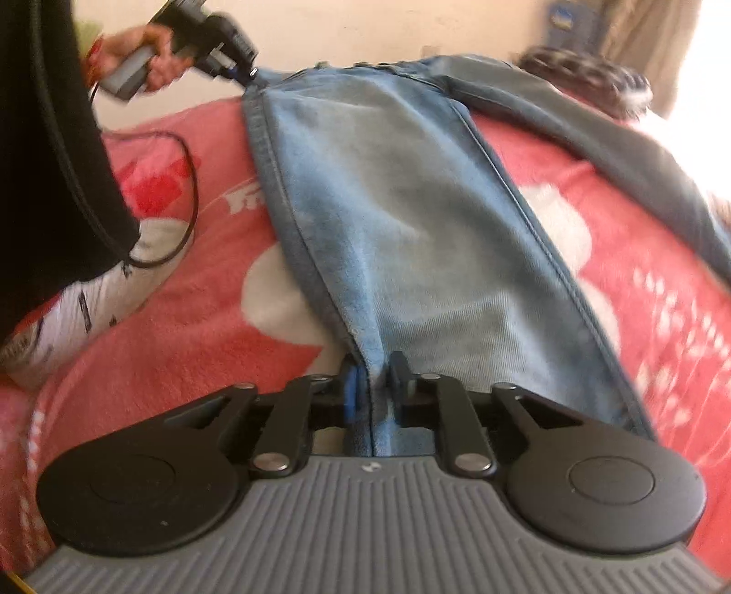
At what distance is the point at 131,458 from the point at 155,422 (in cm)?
1.4

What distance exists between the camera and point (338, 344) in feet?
0.535

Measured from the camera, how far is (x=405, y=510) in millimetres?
47

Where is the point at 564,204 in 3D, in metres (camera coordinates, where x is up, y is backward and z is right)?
(0.097, -0.278, 0.183)

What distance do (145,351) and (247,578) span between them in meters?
0.187

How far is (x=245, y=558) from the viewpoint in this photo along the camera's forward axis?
3.7 centimetres

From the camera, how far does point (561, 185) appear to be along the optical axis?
0.967ft

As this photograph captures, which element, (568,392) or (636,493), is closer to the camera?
(636,493)

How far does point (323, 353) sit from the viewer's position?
0.167 metres

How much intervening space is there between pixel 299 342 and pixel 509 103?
1.322 ft

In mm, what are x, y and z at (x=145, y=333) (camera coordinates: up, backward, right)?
(-18, -183, -146)

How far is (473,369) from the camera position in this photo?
0.153 meters

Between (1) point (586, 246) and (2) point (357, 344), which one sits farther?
(1) point (586, 246)

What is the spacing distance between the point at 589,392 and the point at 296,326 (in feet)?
0.531

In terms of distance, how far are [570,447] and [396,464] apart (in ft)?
0.119

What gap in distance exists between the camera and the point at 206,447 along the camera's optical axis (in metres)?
0.059

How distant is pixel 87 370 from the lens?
0.165 m

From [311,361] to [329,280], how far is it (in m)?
0.043

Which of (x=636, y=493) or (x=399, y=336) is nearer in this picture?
(x=636, y=493)

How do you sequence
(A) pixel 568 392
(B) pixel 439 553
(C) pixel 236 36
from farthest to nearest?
(C) pixel 236 36, (A) pixel 568 392, (B) pixel 439 553

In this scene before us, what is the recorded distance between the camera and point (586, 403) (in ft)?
0.476

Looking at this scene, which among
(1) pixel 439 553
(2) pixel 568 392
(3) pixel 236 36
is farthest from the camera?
(3) pixel 236 36

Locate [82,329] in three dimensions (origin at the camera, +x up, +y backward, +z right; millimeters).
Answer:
(-17, -183, -215)
